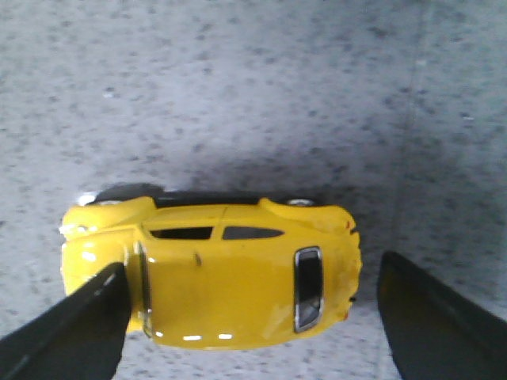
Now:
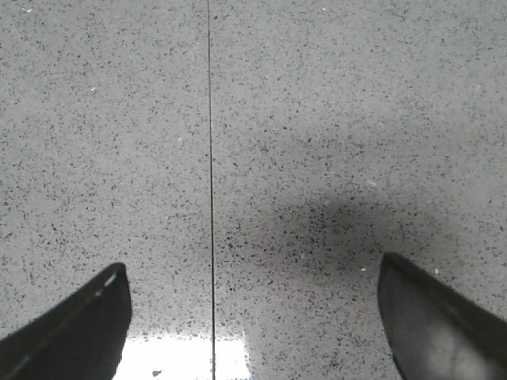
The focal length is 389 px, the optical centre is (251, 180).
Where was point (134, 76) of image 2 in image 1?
out of view
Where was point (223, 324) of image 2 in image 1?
out of view
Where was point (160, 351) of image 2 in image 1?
out of view
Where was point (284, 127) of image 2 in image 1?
out of view
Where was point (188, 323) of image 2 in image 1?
out of view
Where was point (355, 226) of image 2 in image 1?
out of view
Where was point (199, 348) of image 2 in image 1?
out of view
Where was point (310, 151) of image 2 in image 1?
out of view
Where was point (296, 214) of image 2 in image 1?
out of view
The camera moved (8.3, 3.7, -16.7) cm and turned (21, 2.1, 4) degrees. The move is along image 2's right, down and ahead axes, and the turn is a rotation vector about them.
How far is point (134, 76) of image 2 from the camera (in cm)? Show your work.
Same point in image 1: out of view, so can't triangulate
Depth ≈ 32.8 cm
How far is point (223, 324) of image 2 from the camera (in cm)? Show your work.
Same point in image 1: out of view, so can't triangulate
Depth ≈ 28.4 cm
